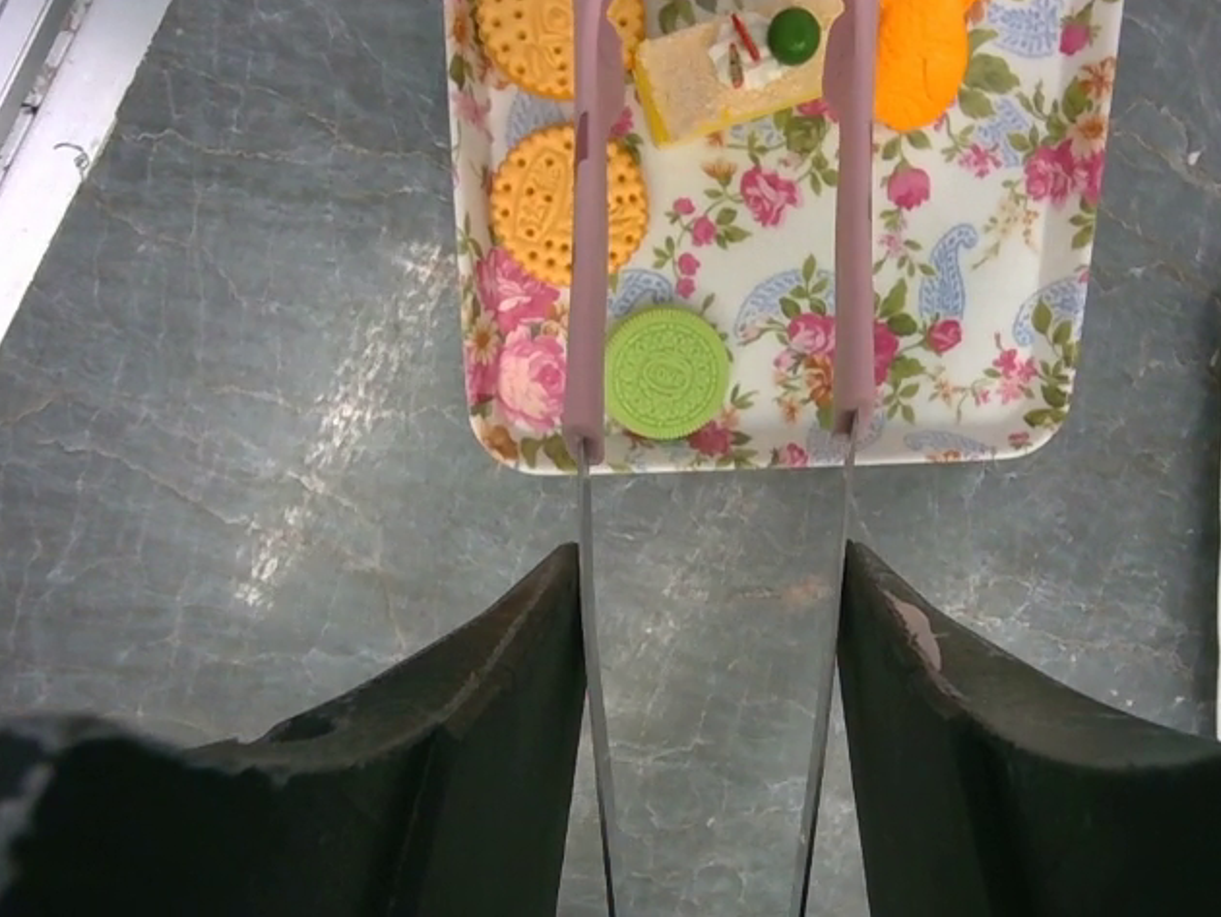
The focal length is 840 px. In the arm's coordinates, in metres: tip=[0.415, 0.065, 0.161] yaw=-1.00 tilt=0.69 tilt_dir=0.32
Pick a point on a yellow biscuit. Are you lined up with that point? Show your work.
Yellow biscuit: at (535, 171)
Spot straight below the gripper: (631, 422)
Gap right in the image ≈ -0.028 m
Gap up in the image ≈ 0.079 m
Image right, in the arm's axes = (cos(yaw), sin(yaw)) = (cos(-1.00), sin(-1.00)) = (0.540, -0.841)
Image up, in the arm's axes = (-sin(yaw), cos(yaw)) = (0.841, 0.540)
Move = gap right · image right + gap up · image up = -0.028 · (0.540, -0.841) + 0.079 · (0.841, 0.540) = (0.051, 0.066) m
Goal = tip + move = (0.415, 0.065) + (0.051, 0.066) = (0.466, 0.131) m
Distance to move = √(0.051² + 0.066²) = 0.083 m
Lined up (within 0.02 m)? 0.083 ≥ 0.02, so no
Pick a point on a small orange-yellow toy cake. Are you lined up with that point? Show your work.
Small orange-yellow toy cake: at (735, 68)
Spot straight below the gripper: (631, 422)
Gap right in the image ≈ 0.028 m
Gap up in the image ≈ 0.105 m
Image right, in the arm's axes = (cos(yaw), sin(yaw)) = (cos(-1.00), sin(-1.00)) = (0.540, -0.841)
Image up, in the arm's axes = (-sin(yaw), cos(yaw)) = (0.841, 0.540)
Move = gap right · image right + gap up · image up = 0.028 · (0.540, -0.841) + 0.105 · (0.841, 0.540) = (0.103, 0.033) m
Goal = tip + move = (0.415, 0.065) + (0.103, 0.033) = (0.518, 0.098) m
Distance to move = √(0.103² + 0.033²) = 0.108 m
Lined up (within 0.02 m)? 0.108 ≥ 0.02, so no
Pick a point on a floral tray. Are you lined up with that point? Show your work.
Floral tray: at (991, 179)
Spot straight below the gripper: (631, 422)
Gap right in the image ≈ 0.128 m
Gap up in the image ≈ 0.081 m
Image right, in the arm's axes = (cos(yaw), sin(yaw)) = (cos(-1.00), sin(-1.00)) = (0.540, -0.841)
Image up, in the arm's axes = (-sin(yaw), cos(yaw)) = (0.841, 0.540)
Move = gap right · image right + gap up · image up = 0.128 · (0.540, -0.841) + 0.081 · (0.841, 0.540) = (0.137, -0.064) m
Goal = tip + move = (0.415, 0.065) + (0.137, -0.064) = (0.552, 0.001) m
Distance to move = √(0.137² + (-0.064)²) = 0.151 m
Lined up (within 0.02 m)? 0.151 ≥ 0.02, so no
